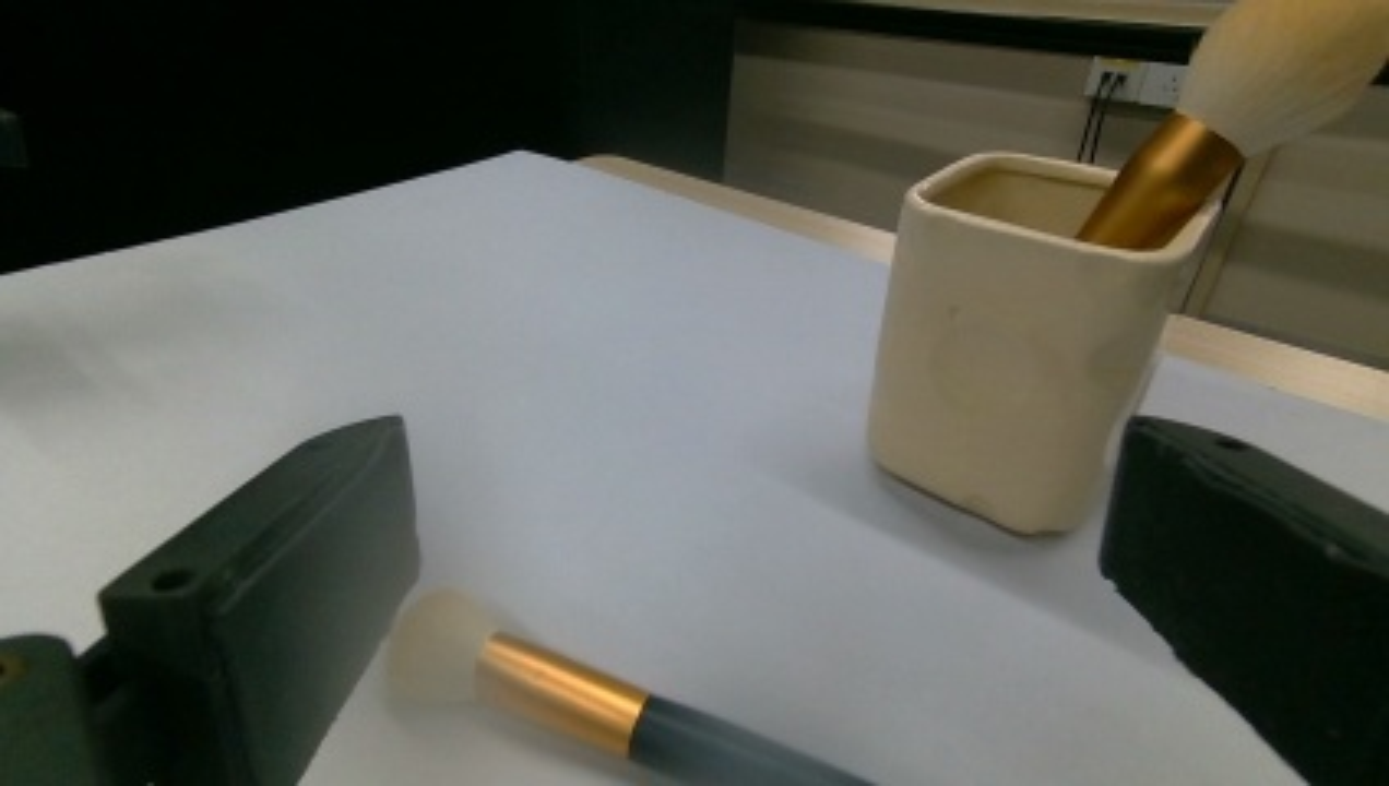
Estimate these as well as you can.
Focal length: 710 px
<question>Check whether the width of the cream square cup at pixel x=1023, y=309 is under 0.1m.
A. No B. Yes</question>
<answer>B. Yes</answer>
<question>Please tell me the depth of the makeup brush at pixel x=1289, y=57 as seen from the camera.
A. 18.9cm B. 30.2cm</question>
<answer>A. 18.9cm</answer>
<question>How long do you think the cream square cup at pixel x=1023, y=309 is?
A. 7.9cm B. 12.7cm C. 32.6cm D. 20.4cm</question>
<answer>B. 12.7cm</answer>
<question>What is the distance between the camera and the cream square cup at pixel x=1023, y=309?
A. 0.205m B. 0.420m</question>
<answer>A. 0.205m</answer>
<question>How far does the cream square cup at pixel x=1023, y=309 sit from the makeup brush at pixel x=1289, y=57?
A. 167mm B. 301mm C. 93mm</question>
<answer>C. 93mm</answer>
